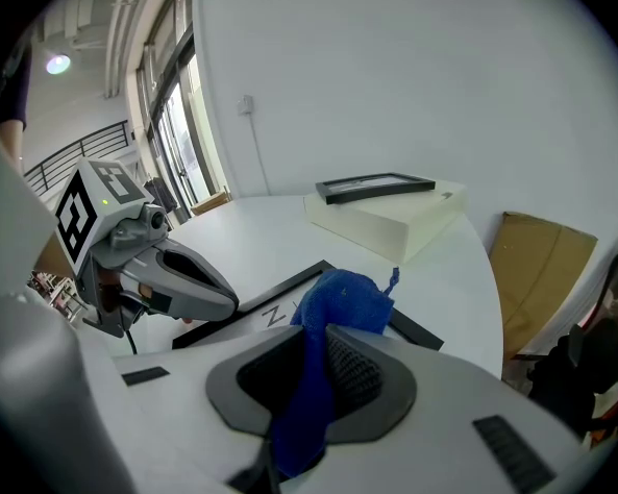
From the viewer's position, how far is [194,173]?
1772 millimetres

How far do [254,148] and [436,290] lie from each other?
925mm

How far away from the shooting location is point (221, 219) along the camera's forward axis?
584 millimetres

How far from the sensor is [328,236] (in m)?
0.28

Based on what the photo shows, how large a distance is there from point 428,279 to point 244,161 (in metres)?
1.00

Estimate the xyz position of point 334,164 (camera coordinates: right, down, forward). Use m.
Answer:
(0.096, -0.322, 0.565)

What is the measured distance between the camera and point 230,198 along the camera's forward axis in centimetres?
103.4

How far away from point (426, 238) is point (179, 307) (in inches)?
11.53

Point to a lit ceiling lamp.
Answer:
(57, 65)

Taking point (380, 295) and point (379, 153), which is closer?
point (380, 295)

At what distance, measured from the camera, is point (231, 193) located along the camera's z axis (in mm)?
1001

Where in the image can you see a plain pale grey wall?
(398, 75)

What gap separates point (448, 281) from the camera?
0.14 meters

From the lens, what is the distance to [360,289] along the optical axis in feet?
0.38

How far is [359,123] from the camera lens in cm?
43.6

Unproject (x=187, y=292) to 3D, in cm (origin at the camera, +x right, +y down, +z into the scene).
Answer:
(-10.2, 3.8, 11.1)

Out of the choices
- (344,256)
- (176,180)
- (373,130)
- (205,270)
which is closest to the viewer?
(205,270)

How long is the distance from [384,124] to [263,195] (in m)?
0.70

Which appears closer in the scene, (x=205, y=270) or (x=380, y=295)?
(x=380, y=295)
